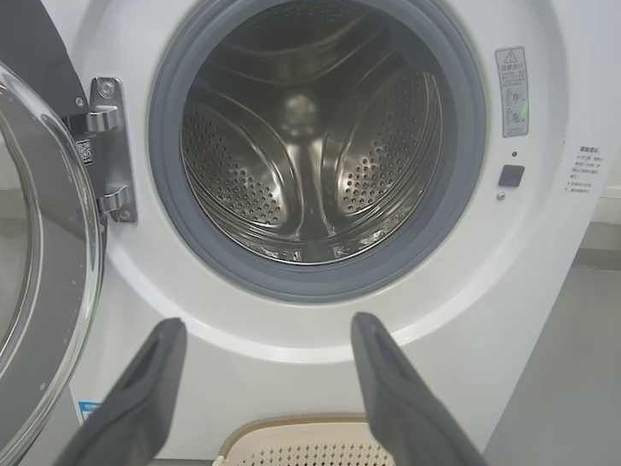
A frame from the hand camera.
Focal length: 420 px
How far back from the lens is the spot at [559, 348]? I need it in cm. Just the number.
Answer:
93.0
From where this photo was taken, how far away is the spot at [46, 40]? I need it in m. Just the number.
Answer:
0.272
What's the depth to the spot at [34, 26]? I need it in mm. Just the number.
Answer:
260
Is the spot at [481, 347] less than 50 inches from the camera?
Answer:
Yep.
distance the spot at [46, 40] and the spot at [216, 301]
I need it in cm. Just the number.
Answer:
29.6
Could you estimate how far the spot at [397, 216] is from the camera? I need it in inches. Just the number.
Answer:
19.0
